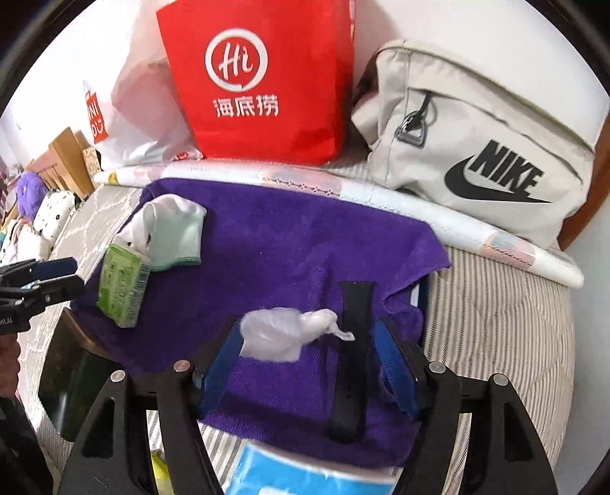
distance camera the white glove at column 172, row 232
The depth is 21 cm.
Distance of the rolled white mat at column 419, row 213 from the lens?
Roughly 21 cm.
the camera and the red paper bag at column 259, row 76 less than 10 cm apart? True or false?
false
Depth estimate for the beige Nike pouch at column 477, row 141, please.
Estimated at 16 cm.
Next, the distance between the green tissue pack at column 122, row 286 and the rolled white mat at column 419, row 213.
I get 29 cm.
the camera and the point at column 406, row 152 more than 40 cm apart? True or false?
false
